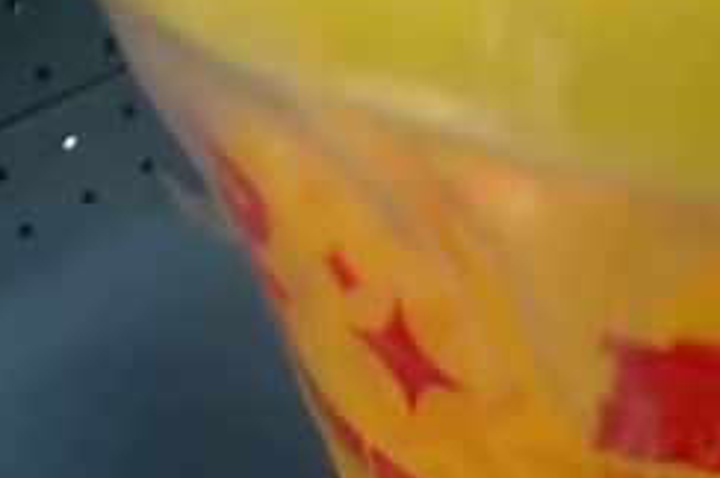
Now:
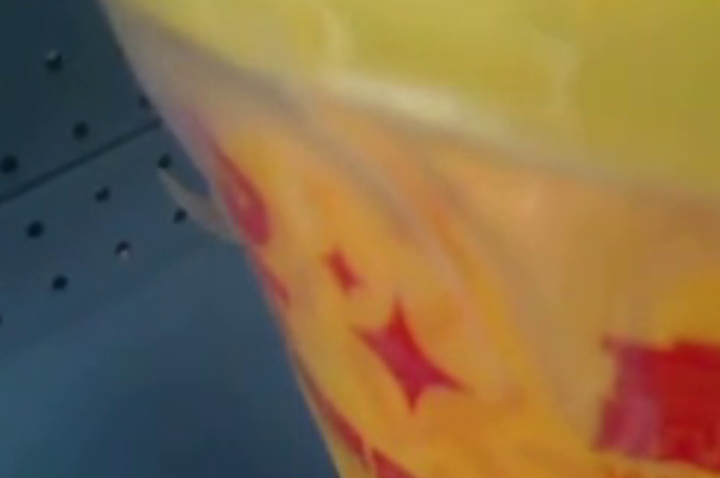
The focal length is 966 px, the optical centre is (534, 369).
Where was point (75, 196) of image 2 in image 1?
[39, 141]
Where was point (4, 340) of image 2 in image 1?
out of view
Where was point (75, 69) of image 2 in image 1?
[37, 12]
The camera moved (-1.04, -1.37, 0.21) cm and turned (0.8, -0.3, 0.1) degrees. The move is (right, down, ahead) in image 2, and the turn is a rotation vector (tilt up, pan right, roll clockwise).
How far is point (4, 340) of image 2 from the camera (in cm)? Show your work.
Same point in image 1: out of view, so can't triangulate
Estimated depth ≈ 31.8 cm
